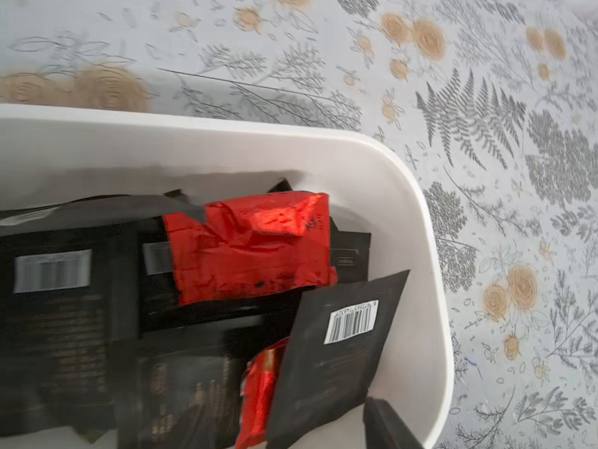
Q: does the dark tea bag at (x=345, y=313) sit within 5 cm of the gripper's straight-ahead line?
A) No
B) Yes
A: B
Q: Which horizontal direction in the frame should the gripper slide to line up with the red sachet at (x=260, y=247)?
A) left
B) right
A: A
